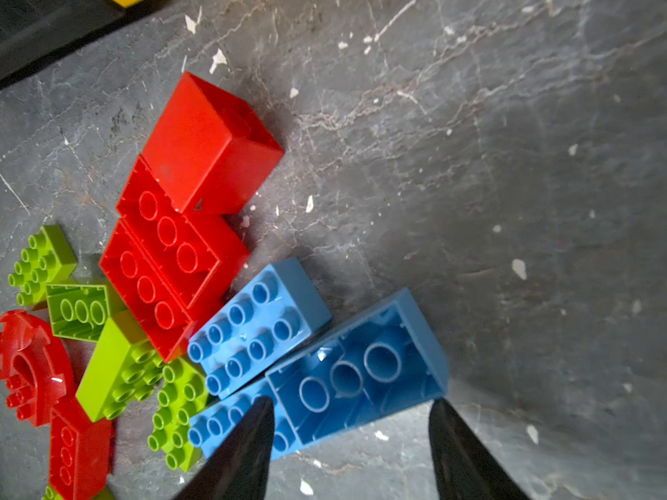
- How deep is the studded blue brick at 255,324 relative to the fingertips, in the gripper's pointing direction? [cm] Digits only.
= 3.3
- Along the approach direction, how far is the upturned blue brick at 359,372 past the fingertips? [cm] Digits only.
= 0.8
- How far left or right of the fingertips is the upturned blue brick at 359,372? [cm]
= 0.4 to the right
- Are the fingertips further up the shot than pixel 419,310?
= no
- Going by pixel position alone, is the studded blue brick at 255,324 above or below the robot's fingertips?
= above
